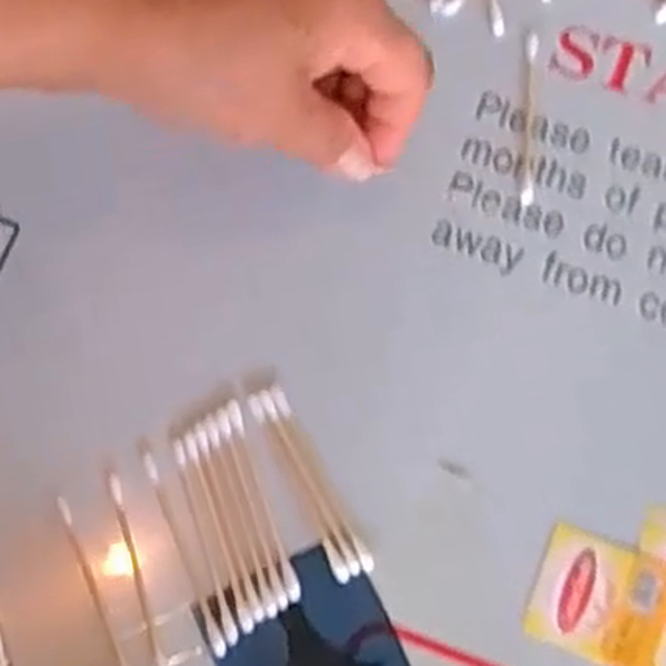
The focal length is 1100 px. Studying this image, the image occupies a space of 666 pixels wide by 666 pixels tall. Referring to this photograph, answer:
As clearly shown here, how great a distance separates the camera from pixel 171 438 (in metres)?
0.388

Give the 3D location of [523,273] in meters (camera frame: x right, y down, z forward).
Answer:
(0.070, -0.023, 0.424)

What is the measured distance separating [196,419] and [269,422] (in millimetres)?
26

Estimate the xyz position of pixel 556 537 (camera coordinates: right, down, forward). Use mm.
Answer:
(76, 71, 395)

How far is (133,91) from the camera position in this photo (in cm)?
33.4

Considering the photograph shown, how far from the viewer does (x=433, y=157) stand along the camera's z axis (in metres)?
0.431

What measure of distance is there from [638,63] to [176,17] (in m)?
0.212

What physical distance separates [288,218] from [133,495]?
0.123 metres

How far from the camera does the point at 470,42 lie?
1.466 feet

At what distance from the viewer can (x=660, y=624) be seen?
0.389 meters

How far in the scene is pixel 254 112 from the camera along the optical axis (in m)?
0.348

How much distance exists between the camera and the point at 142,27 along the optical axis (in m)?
0.318

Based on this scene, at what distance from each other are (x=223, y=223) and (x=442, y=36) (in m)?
0.118

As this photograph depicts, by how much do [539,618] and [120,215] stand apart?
209 millimetres

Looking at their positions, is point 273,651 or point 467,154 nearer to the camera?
point 273,651

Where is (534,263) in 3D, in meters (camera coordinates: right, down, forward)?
(0.074, -0.026, 0.426)

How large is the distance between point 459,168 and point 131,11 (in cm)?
16.0

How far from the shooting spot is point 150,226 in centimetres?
41.8

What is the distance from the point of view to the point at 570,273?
426 mm
